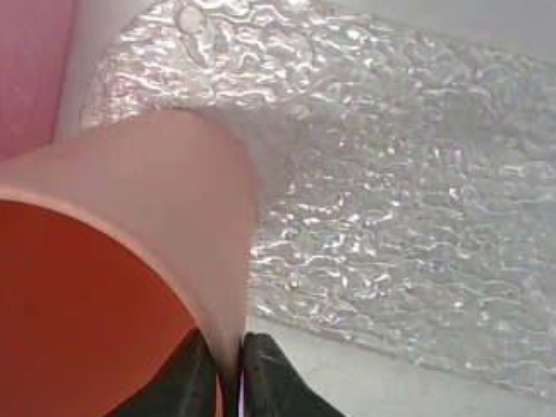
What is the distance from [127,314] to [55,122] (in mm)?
82

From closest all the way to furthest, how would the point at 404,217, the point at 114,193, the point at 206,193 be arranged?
the point at 114,193
the point at 206,193
the point at 404,217

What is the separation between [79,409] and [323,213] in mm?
112

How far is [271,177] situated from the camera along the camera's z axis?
0.246 metres

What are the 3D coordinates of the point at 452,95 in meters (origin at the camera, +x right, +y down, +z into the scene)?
(0.057, -0.037, 0.230)

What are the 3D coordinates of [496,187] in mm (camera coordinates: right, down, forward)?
(75, -7, 238)

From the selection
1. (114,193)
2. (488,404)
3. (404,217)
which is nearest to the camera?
(114,193)

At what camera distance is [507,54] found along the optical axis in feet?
0.736

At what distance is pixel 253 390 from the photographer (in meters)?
0.105

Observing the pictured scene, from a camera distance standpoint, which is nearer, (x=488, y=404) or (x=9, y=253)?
(x=9, y=253)

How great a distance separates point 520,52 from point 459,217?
0.058 meters

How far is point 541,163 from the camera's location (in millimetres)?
234

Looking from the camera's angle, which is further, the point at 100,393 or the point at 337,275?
the point at 337,275

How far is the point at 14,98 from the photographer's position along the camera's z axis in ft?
0.670

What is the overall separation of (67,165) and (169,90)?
0.105 metres

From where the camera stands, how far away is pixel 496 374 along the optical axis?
261 mm

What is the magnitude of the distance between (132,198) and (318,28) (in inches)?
4.70

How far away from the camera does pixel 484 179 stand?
0.781 ft

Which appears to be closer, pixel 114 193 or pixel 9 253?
pixel 114 193

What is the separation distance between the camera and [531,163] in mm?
234

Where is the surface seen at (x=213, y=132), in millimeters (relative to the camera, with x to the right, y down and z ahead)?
(-22, -25, 228)

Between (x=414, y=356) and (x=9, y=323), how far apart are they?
15.4 cm

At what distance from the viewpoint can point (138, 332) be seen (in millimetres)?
208
